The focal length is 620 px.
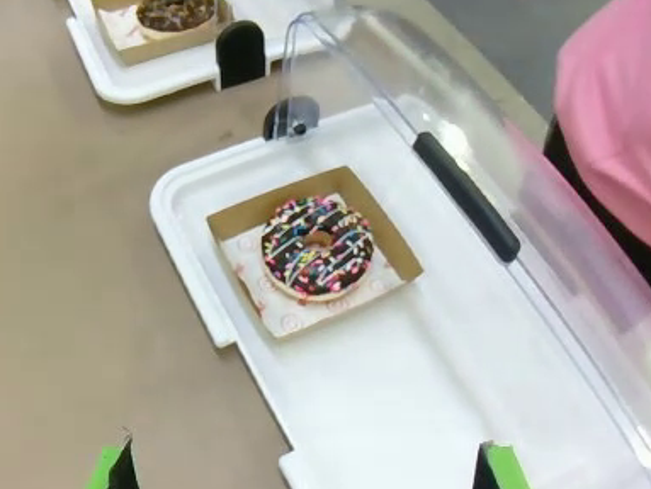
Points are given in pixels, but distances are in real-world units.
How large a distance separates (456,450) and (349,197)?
237 millimetres

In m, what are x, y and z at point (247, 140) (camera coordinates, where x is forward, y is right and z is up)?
(0.615, -0.078, 0.107)

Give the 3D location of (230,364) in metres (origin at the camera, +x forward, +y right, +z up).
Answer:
(0.482, -0.076, -0.096)

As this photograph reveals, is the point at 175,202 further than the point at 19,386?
Yes

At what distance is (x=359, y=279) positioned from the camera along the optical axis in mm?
499

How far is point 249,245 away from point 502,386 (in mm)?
245

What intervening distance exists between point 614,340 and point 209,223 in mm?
335

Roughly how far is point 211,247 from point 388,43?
22.4 cm

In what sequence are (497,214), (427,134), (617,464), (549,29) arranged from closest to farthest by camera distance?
1. (497,214)
2. (427,134)
3. (617,464)
4. (549,29)

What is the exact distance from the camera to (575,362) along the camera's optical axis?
0.310 m

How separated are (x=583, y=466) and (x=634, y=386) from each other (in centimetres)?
19.7

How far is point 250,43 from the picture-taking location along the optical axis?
623 mm

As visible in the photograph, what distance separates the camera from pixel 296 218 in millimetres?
516

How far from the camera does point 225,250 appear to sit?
1.683 feet

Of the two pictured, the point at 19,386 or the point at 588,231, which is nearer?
the point at 588,231

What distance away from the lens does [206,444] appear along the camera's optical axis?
444 millimetres

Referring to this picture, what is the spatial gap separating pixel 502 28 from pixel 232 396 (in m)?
2.215

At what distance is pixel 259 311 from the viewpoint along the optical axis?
0.485 meters

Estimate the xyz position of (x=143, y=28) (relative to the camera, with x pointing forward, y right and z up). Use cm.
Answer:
(66.2, -20.6, 25.3)

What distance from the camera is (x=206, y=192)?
1.805 feet

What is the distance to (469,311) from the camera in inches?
20.65

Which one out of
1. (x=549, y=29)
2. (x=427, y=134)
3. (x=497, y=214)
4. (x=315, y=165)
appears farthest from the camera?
(x=549, y=29)

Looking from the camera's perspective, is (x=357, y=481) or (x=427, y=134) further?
(x=357, y=481)
